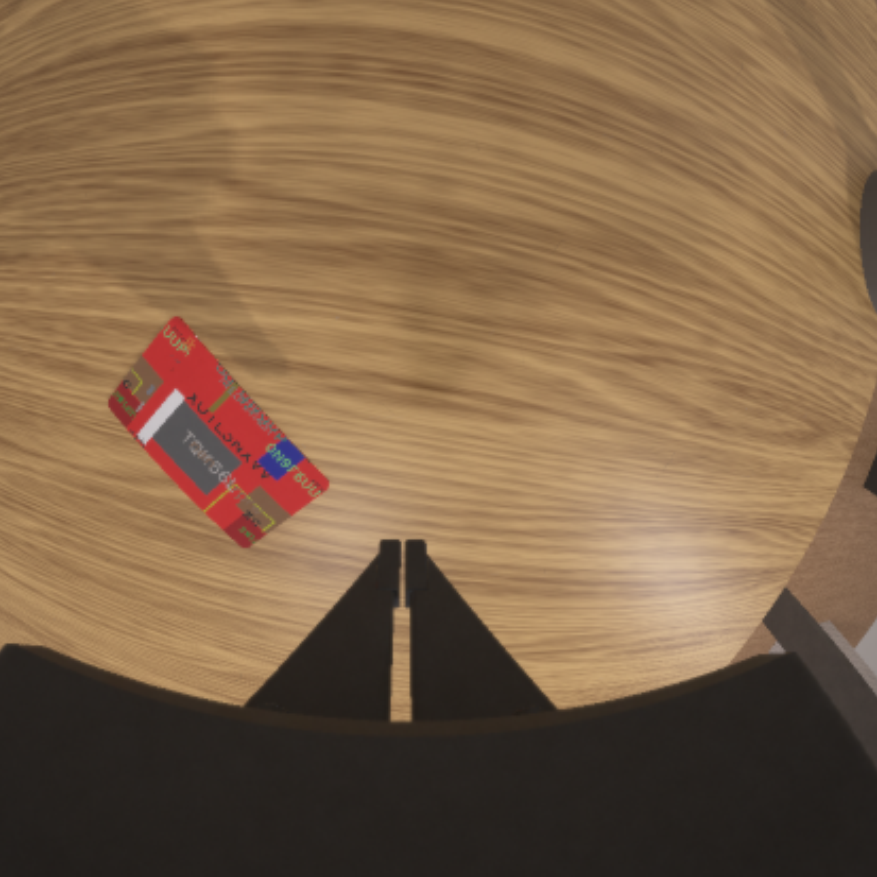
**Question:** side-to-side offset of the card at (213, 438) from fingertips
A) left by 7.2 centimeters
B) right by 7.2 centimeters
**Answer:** A) left by 7.2 centimeters

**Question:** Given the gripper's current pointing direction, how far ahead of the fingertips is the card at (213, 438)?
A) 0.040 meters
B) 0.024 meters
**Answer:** A) 0.040 meters

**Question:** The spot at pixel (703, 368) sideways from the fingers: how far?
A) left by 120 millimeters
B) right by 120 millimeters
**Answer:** B) right by 120 millimeters

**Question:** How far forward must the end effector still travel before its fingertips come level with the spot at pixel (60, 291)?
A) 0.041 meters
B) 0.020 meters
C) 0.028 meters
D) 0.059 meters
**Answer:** A) 0.041 meters

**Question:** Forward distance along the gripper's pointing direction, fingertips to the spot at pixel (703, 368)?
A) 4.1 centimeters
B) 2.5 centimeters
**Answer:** A) 4.1 centimeters

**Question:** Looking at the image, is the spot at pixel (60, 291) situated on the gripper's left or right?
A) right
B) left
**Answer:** B) left

